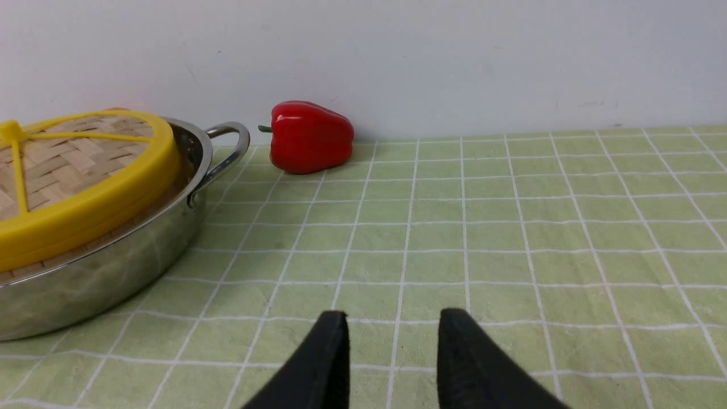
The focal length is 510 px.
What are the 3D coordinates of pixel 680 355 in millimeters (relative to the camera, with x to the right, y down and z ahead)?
(180, 84, 305)

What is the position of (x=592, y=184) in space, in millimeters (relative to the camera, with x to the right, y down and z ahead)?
(200, -27, 474)

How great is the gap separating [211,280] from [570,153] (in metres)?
0.37

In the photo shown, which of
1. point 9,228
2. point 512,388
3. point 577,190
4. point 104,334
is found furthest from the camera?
point 577,190

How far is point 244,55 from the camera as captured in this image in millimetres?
547

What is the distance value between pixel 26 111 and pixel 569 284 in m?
0.63

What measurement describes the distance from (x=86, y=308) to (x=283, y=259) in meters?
0.14

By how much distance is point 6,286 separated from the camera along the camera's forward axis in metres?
0.31

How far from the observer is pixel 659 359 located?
0.30 meters

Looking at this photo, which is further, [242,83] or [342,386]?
[242,83]

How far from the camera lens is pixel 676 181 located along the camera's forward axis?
0.46 meters

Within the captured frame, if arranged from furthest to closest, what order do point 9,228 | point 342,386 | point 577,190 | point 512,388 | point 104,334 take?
point 577,190, point 104,334, point 9,228, point 342,386, point 512,388

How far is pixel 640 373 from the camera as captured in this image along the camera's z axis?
29.7 cm

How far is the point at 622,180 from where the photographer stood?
47.3 centimetres

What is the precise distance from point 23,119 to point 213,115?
241 millimetres

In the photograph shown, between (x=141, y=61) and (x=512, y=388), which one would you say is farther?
(x=141, y=61)

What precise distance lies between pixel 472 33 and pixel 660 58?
186mm

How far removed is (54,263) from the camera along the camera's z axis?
1.097 feet

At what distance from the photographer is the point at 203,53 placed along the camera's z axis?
1.805 ft

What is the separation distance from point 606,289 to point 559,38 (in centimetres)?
26.8

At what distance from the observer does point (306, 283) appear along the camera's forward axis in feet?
1.30

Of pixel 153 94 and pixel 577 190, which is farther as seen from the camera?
pixel 153 94

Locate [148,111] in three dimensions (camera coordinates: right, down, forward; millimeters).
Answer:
(-262, -120, 601)
